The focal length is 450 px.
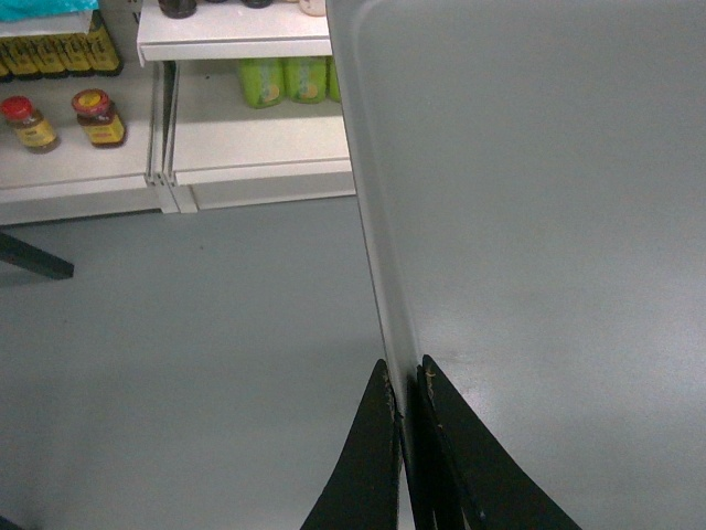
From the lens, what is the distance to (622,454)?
0.10 metres

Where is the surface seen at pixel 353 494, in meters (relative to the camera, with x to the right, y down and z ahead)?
(-0.001, 0.031, 0.063)

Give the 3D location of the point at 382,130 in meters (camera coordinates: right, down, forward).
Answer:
(0.007, -0.043, 0.135)

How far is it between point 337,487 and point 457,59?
5.29 inches

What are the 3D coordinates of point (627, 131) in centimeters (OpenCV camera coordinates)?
(8.1, -4.2, 13.3)

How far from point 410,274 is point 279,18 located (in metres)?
0.89

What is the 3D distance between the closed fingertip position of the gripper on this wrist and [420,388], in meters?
0.01

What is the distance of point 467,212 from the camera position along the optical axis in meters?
0.12

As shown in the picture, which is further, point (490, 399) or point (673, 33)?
point (673, 33)

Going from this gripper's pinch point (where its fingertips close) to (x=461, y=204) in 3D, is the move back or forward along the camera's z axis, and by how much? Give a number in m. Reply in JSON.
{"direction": "forward", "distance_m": 0.023}

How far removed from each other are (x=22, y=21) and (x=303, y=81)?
52.5 centimetres

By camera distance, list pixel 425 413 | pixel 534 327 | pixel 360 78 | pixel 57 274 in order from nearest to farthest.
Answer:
pixel 425 413
pixel 534 327
pixel 360 78
pixel 57 274

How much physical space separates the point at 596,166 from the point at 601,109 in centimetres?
2.2

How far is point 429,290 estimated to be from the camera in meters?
0.11

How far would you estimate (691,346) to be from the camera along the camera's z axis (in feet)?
0.35

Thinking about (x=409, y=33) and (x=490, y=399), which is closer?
(x=490, y=399)

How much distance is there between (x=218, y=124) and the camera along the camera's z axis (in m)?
1.05

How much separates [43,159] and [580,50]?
1128 mm

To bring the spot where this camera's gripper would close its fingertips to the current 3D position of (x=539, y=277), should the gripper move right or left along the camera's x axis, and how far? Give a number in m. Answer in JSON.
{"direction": "right", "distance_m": 0.038}

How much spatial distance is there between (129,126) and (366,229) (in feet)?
3.63

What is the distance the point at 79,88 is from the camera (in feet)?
3.54

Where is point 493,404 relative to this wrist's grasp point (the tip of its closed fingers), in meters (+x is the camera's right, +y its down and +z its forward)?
(0.022, 0.007, 0.000)

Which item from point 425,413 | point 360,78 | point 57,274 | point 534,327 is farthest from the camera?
point 57,274

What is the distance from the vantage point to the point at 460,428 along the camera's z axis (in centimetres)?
7.4

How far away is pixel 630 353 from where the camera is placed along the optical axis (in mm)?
105

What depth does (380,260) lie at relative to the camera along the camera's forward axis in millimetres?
107

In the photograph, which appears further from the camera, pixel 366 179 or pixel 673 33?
pixel 673 33
